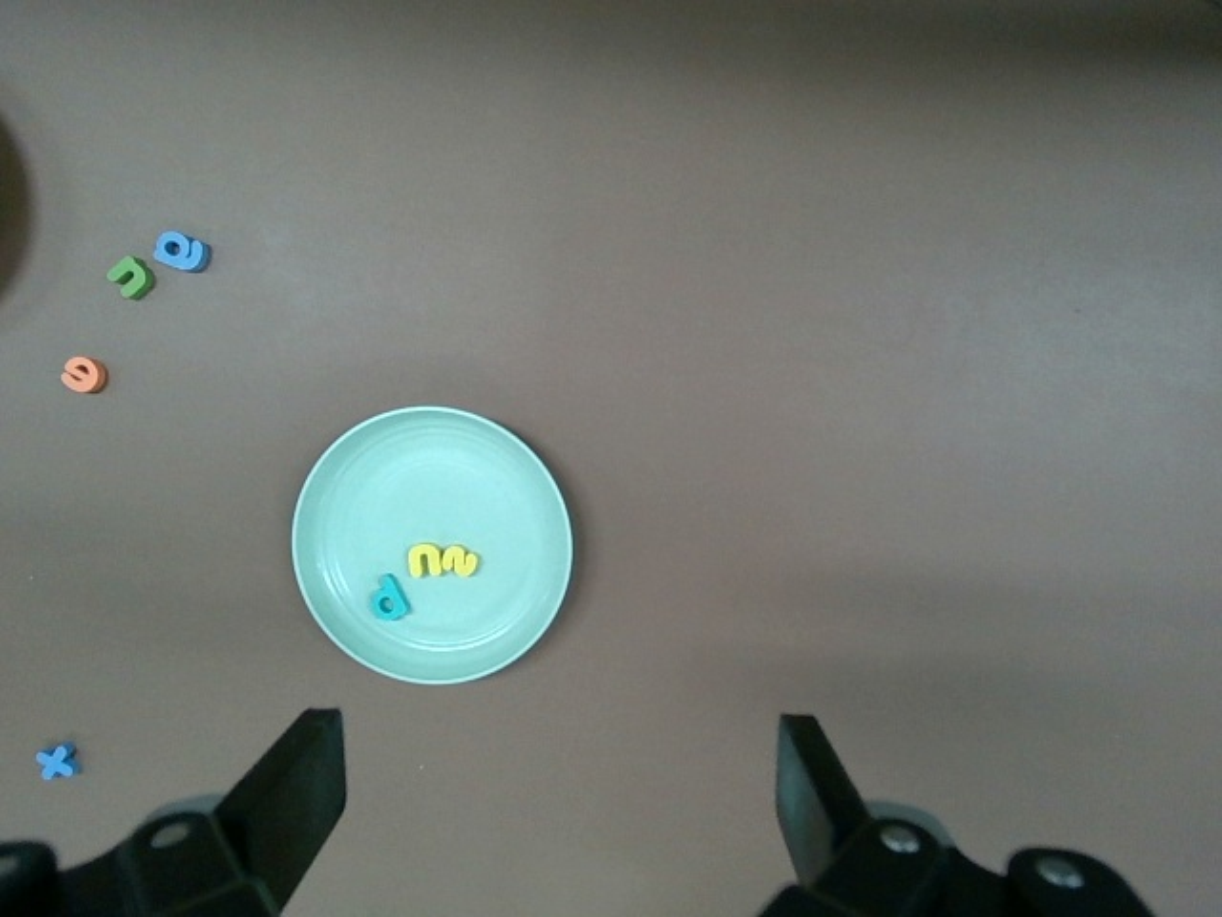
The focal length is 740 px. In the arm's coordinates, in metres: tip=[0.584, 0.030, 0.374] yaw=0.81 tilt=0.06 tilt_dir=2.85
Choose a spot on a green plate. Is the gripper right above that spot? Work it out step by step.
Green plate: pixel (432, 469)
Spot straight below the gripper: (611, 513)
Gap right in the picture ≈ -0.129 m
Gap up in the picture ≈ 0.034 m
Picture right, in the arm's axes = (cos(yaw), sin(yaw)) = (cos(0.81), sin(0.81)) = (0.689, 0.724)
Picture up, in the arm's axes = (-sin(yaw), cos(yaw)) = (-0.724, 0.689)
Move = gap right * picture right + gap up * picture up = -0.129 * (0.689, 0.724) + 0.034 * (-0.724, 0.689) = (-0.113, -0.070) m
Goal = tip + move = (0.584, 0.030) + (-0.113, -0.070) = (0.471, -0.040) m
Length of the move = sqrt((-0.113)^2 + (-0.070)^2) = 0.133 m
Lined up (within 0.02 m)? 0.133 >= 0.02, so no
